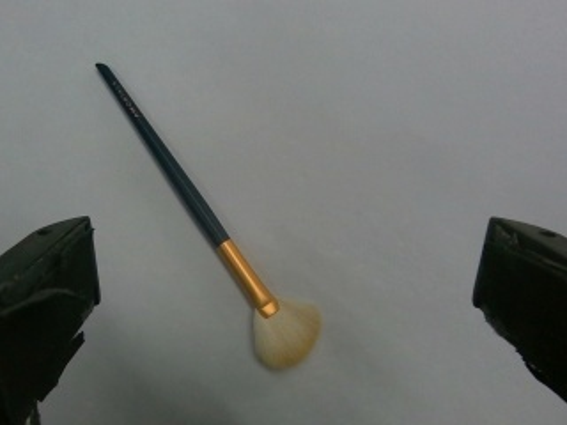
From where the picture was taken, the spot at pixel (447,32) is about 211 millimetres away.
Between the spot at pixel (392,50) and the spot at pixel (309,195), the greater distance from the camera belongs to the spot at pixel (392,50).
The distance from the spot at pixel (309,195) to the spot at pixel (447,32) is 120 millimetres.
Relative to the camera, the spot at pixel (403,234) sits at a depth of 178 millimetres.
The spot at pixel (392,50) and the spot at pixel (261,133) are 84 millimetres apart.
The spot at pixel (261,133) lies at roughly 183 millimetres from the camera.
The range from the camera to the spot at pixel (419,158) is 189 millimetres.
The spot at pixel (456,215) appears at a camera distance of 183 millimetres.
